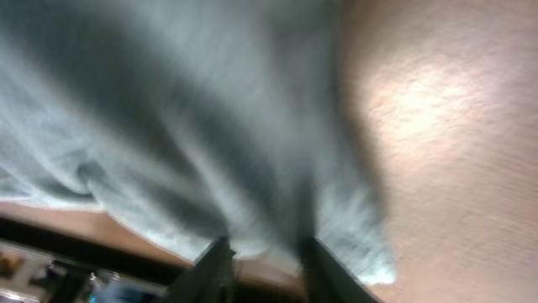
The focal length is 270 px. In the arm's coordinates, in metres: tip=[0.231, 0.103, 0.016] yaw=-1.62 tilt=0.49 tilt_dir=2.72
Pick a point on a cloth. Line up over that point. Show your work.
Cloth: at (172, 127)
Spot straight below the gripper: (276, 199)
Offset right in the image ≈ -0.036 m
Offset up in the image ≈ 0.031 m
Image right, in the arm's axes = (cos(yaw), sin(yaw)) = (cos(-1.62), sin(-1.62)) = (-0.049, -0.999)
Image up, in the arm's axes = (-sin(yaw), cos(yaw)) = (0.999, -0.049)
Move = offset right · image right + offset up · image up = -0.036 · (-0.049, -0.999) + 0.031 · (0.999, -0.049) = (0.033, 0.034) m
Goal = tip + move = (0.231, 0.103) + (0.033, 0.034) = (0.264, 0.137) m
Distance to move = √(0.033² + 0.034²) = 0.047 m
Lined up before moving (within 0.02 m)? 0.047 ≥ 0.02, so no
